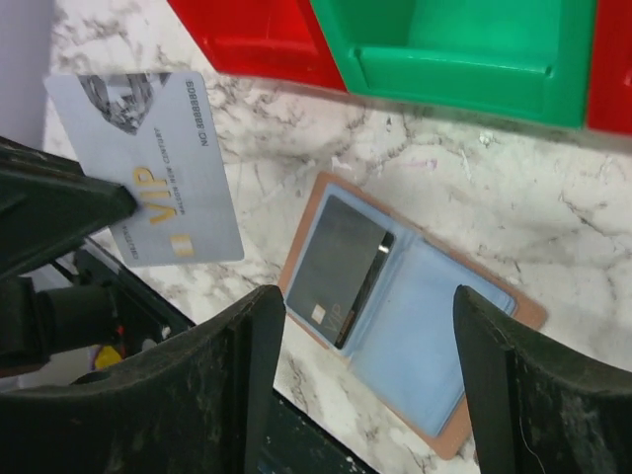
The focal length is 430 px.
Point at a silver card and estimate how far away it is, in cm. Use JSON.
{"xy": [148, 168], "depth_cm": 16.7}
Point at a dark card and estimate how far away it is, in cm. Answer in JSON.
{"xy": [341, 259], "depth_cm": 26.7}
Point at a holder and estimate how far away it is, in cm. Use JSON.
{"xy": [425, 336], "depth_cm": 23.8}
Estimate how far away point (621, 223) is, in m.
0.188
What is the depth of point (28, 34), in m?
0.522
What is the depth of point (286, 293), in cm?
29.4
